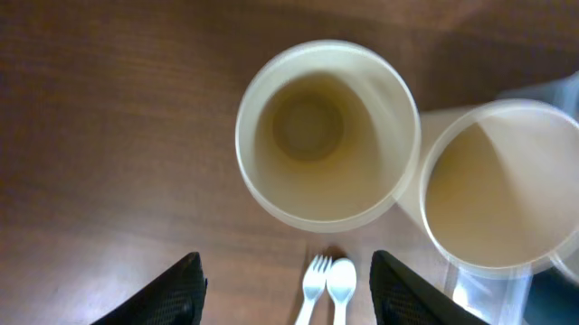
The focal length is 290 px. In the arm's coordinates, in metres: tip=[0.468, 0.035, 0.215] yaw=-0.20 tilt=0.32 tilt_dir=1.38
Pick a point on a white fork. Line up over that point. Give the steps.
White fork: pixel (318, 269)
Spot straight below the gripper: (289, 214)
Gap right in the picture ≈ 0.034 m
Gap up in the picture ≈ -0.117 m
Picture right, in the arm's axes = (cos(yaw), sin(yaw)) = (cos(-0.20), sin(-0.20)) = (0.980, -0.199)
Picture up, in the arm's axes = (-sin(yaw), cos(yaw)) = (0.199, 0.980)
Move = gap right * picture right + gap up * picture up = 0.034 * (0.980, -0.199) + (-0.117) * (0.199, 0.980) = (0.010, -0.121) m
New position = tip + move = (0.468, 0.035) + (0.010, -0.121) = (0.478, -0.086) m
Length of the move = sqrt(0.010^2 + (-0.121)^2) = 0.121 m
Lined up already (within 0.02 m)? 0.121 >= 0.02, so no
